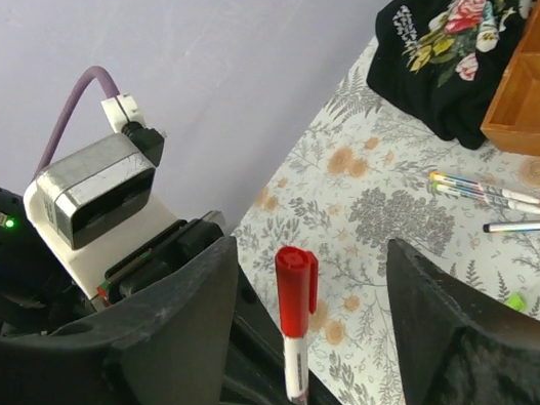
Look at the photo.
Camera-to-red cap @ (296, 267) range? Use mm. No need to be exact. Answer in a sentence.
=> The distance between the lens and the red cap @ (296, 267) is 149 mm.
What's the minimum gripper opening that fits around the red cap @ (296, 267)? Use mm. No need to be exact. Tell me briefly.
=> The breadth of the red cap @ (296, 267) is about 14 mm.
